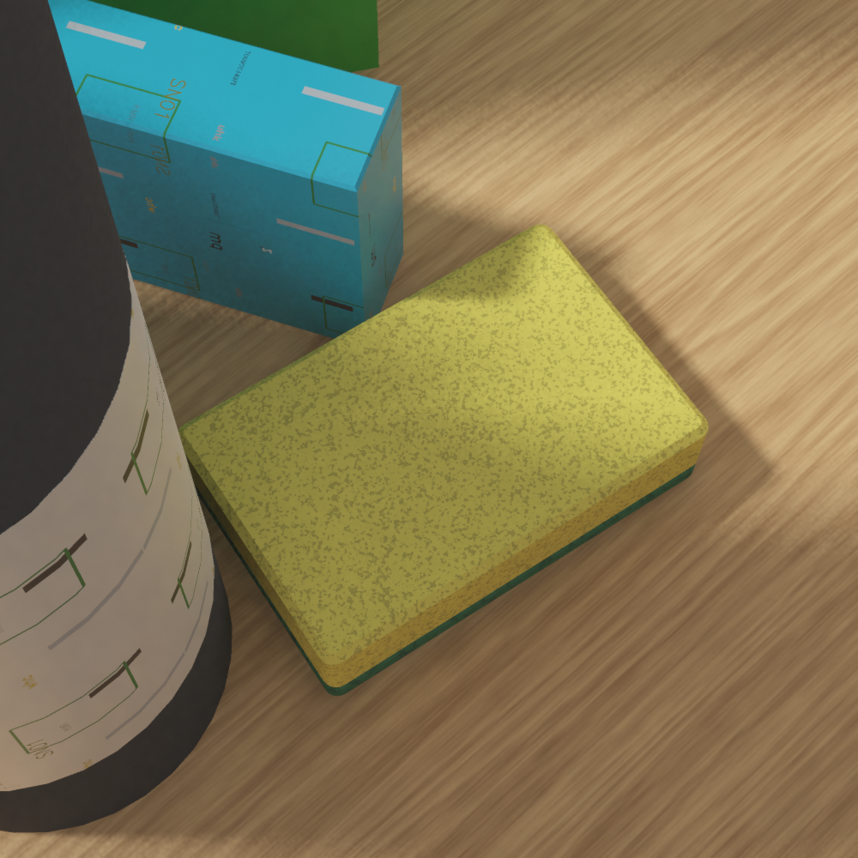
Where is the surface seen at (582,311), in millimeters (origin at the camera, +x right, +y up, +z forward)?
(37, 29, 403)

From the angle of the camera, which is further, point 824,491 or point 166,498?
point 824,491

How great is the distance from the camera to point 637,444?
1.272 feet

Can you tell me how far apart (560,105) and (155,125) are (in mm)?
136

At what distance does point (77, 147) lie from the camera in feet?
0.70

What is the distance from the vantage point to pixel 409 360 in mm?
397

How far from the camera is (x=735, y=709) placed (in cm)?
38.8

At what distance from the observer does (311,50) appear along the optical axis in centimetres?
45.4

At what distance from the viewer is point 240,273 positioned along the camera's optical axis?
0.41 metres

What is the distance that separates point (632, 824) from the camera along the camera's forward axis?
376mm

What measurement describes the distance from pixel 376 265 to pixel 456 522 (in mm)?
71

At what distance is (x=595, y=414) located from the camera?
0.39 meters

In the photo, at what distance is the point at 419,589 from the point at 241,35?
16.4cm

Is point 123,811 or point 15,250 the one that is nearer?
point 15,250

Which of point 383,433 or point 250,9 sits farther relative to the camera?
point 250,9

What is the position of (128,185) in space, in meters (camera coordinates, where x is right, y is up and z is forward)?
(-0.071, 0.058, 0.393)

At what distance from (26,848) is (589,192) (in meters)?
0.22
